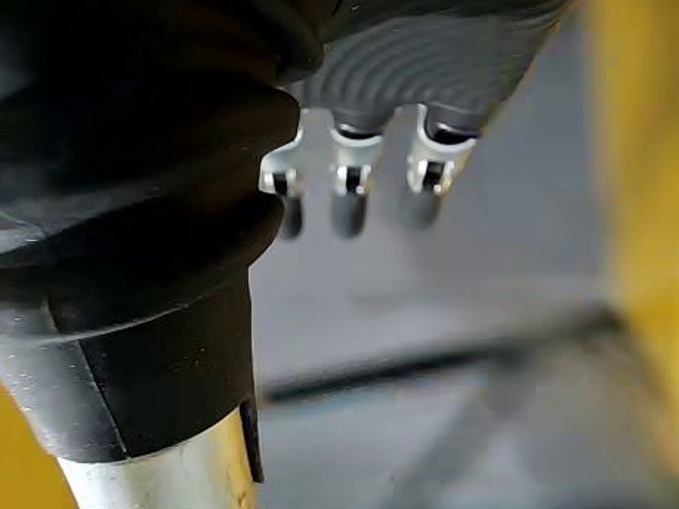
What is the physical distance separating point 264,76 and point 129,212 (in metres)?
0.027

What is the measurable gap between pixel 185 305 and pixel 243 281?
17 millimetres

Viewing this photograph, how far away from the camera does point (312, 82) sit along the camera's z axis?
0.091 m

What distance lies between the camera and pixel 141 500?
77mm

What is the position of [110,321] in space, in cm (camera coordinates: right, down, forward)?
(-3.3, 1.0, 6.0)

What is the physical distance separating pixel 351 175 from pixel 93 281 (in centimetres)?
13.3

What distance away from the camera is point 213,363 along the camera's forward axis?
0.078 m

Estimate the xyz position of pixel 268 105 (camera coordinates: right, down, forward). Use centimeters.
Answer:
(-1.1, -2.2, 6.6)

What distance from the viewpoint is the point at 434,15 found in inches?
3.04

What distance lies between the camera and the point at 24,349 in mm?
61

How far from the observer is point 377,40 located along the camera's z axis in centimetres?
8.1

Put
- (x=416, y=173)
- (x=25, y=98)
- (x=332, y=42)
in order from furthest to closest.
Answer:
1. (x=416, y=173)
2. (x=332, y=42)
3. (x=25, y=98)

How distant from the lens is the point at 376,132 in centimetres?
16.8

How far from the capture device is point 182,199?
0.207 ft

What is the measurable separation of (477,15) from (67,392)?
9.1 centimetres

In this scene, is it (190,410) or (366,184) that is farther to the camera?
(366,184)

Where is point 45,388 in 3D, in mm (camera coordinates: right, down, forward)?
(-48, 22, 66)

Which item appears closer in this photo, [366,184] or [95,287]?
[95,287]

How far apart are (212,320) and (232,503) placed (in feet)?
0.138

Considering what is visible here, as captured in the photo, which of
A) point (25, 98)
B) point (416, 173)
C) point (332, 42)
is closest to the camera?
point (25, 98)

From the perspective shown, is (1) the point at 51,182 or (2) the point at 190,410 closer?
(1) the point at 51,182

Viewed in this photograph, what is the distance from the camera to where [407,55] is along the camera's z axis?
8.5cm

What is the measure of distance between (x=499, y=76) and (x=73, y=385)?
0.319 ft
